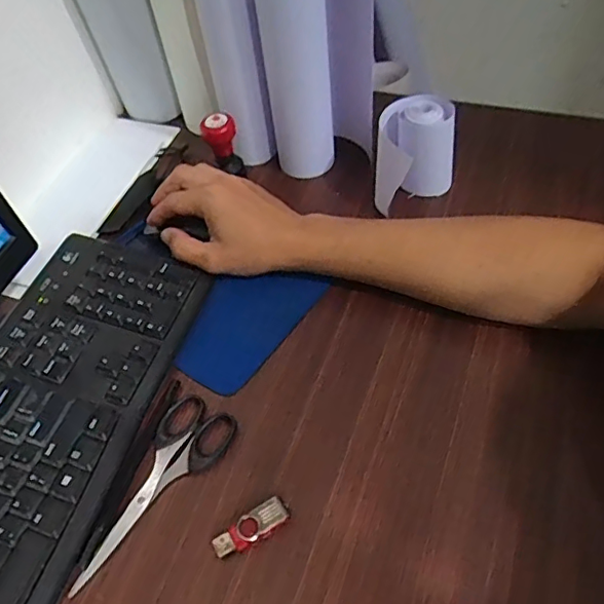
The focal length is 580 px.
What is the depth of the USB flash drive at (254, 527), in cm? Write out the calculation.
Edge pixels: (214, 552), (286, 505)
Real span parallel to the image plane ≈ 5.8 cm
Span in pixels = √((286 - 214)² + (552 - 505)²) = 86 px
Depth = focal length × real span / span in pixels = 580 × 5.8 / 86 = 39.1 cm
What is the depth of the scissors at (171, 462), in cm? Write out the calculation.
Edge pixels: (194, 395), (71, 598)
Real span parallel to the image plane ≈ 16.9 cm
Span in pixels = √((194 - 71)² + (598 - 395)²) = 237 px
Depth = focal length × real span / span in pixels = 580 × 16.9 / 237 = 41.4 cm
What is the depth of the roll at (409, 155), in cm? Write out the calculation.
Edge pixels: (393, 102), (388, 216)
Real span parallel to the image plane ≈ 10.9 cm
Span in pixels = √((393 - 388)² + (216 - 102)²) = 114 px
Depth = focal length × real span / span in pixels = 580 × 10.9 / 114 = 55.5 cm
